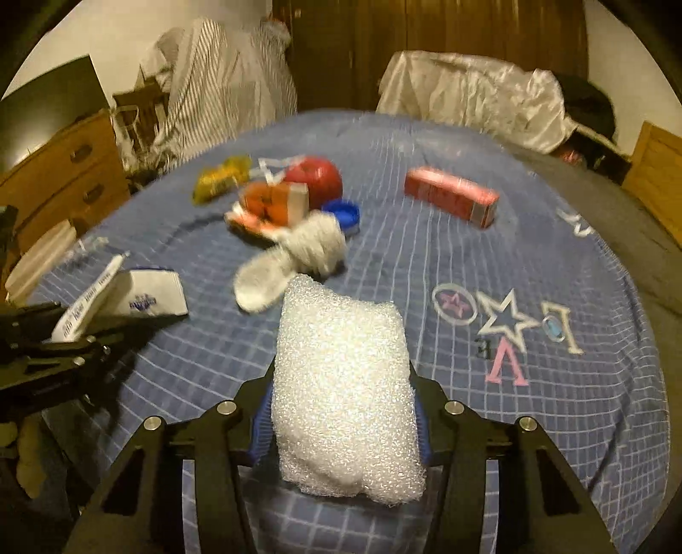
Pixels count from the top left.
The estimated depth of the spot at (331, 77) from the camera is 177.2 cm.
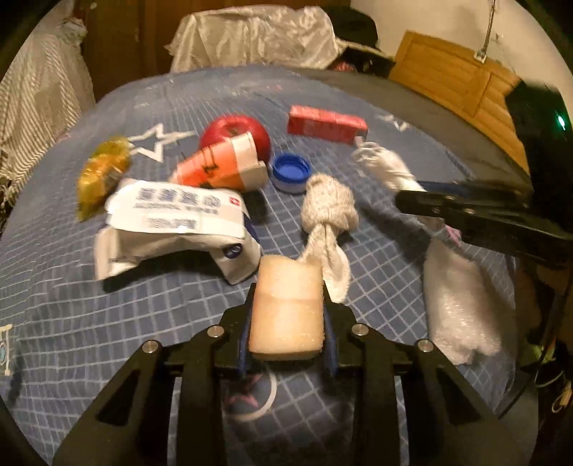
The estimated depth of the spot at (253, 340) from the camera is 8.3 cm.
